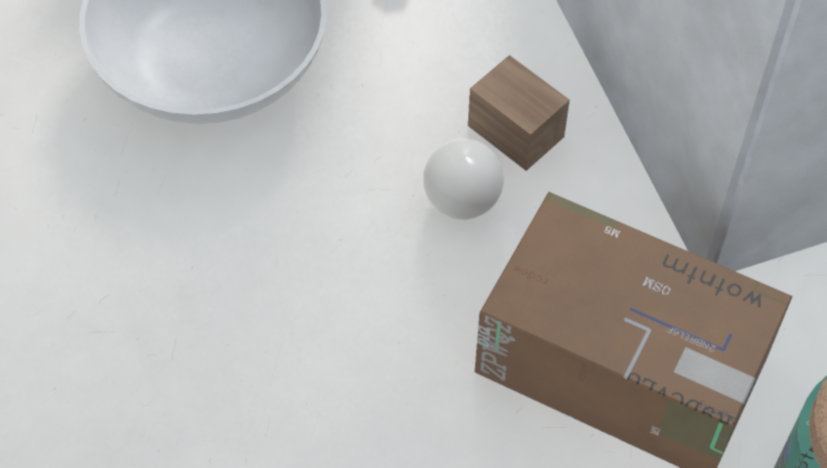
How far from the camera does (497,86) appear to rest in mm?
874

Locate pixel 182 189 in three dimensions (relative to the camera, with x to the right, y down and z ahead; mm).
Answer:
(-125, -24, 879)

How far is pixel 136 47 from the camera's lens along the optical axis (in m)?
0.92

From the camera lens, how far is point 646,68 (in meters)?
0.84

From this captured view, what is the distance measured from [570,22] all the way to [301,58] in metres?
0.16

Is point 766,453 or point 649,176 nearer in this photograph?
point 766,453

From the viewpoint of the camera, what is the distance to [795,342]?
0.83 metres

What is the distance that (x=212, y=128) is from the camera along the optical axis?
2.956 ft

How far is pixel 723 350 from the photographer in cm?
75.7

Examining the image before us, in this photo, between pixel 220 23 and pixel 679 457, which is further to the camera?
pixel 220 23

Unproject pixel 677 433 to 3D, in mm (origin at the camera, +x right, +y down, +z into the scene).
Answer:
(125, 94, 767)

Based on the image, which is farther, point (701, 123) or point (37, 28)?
point (37, 28)

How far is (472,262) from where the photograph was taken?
0.86 m

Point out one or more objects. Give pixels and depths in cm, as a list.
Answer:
- bowl [201, 53]: 92.3 cm
- box [628, 333]: 76.1 cm

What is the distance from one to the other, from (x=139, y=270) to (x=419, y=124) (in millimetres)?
175

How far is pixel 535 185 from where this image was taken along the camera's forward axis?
88.2 cm

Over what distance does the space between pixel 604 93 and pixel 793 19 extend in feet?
0.81

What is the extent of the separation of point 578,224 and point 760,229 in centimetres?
10.0
